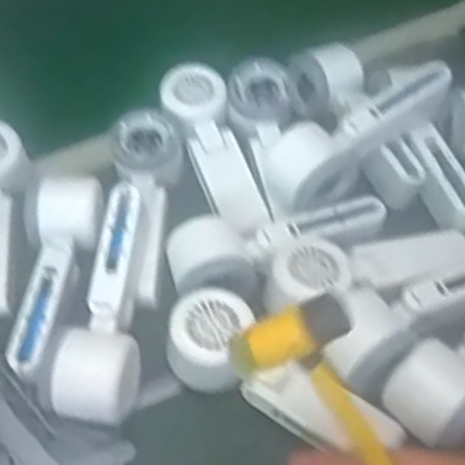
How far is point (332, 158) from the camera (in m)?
0.53
